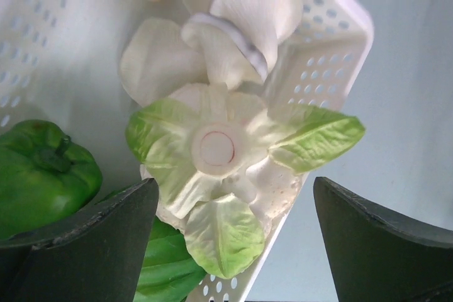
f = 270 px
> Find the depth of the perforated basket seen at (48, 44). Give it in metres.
Around 0.189 metres
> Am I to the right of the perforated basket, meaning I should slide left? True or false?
True
